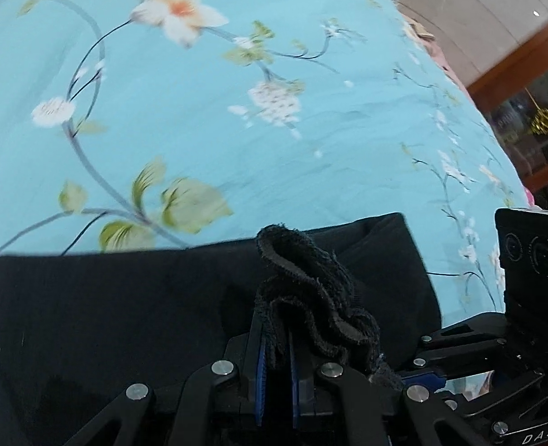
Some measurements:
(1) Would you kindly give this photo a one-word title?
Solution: Laundry
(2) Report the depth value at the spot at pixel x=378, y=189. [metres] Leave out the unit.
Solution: 0.245
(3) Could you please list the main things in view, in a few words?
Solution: Floral sheet, black cloth, black gripper
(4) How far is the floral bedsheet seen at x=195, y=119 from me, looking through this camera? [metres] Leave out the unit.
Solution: 0.201
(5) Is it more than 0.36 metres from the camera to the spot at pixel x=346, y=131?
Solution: No
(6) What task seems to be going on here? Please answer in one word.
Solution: Folding
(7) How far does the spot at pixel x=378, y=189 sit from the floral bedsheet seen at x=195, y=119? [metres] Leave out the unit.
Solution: 0.171
